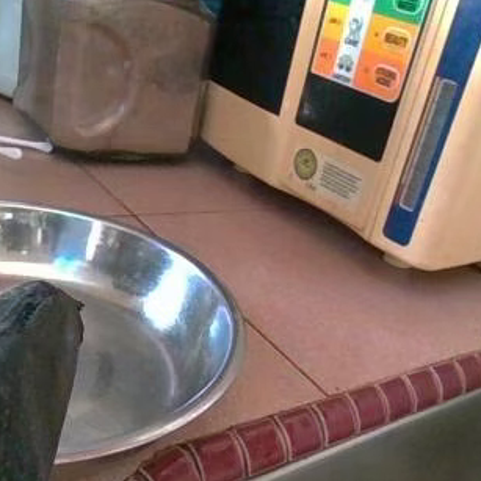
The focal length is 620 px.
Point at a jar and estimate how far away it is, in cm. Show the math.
Location: (118, 43)
Edge pixels: (23, 30), (207, 49)
Span in pixels = √((207 − 23)² + (49 − 30)²) = 185 px
Real span ≈ 12.6 cm
Distance = focal length × real span ÷ span in pixels = 620 × 12.6 ÷ 185 = 42.2 cm
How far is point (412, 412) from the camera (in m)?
0.278
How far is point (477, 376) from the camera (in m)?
0.307
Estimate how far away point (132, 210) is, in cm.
37.7
